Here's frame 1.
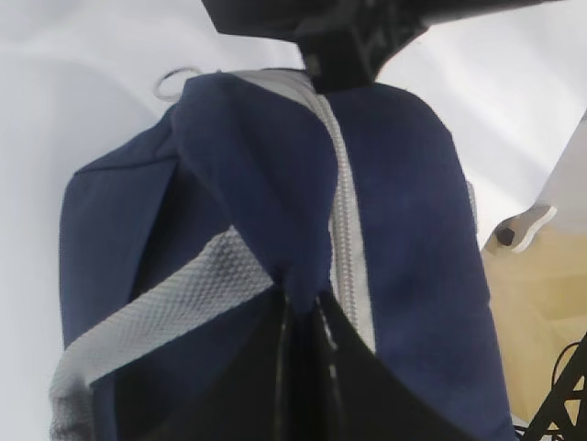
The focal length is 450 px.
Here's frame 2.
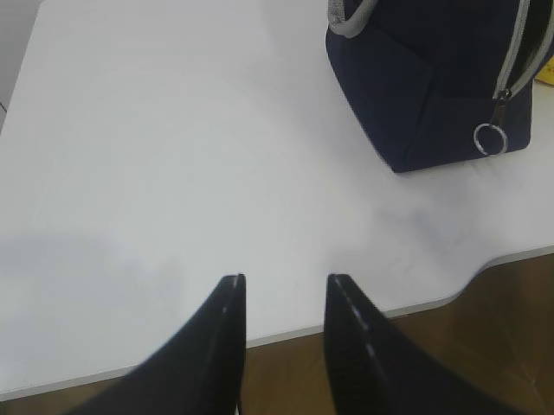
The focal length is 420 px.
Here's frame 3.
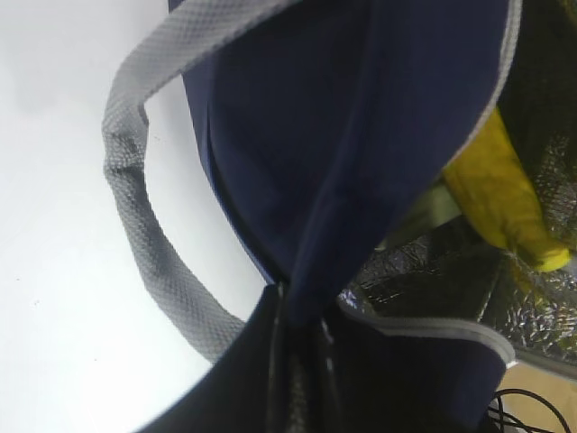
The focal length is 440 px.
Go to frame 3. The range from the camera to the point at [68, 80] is 270 mm.
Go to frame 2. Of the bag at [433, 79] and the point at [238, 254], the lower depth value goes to the bag at [433, 79].
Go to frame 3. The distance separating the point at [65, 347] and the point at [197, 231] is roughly 113 mm.
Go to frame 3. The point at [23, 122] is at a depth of 268 mm.
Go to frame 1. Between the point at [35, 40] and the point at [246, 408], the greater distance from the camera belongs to the point at [35, 40].
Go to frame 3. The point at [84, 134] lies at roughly 277 mm from the camera.
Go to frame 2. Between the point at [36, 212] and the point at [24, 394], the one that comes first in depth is the point at [24, 394].
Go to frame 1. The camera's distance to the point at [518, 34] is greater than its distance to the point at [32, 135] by 171 mm.
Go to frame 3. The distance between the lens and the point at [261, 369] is 78 mm.
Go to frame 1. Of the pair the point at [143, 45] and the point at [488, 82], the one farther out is the point at [488, 82].
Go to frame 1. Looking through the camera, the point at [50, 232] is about 324 mm away.
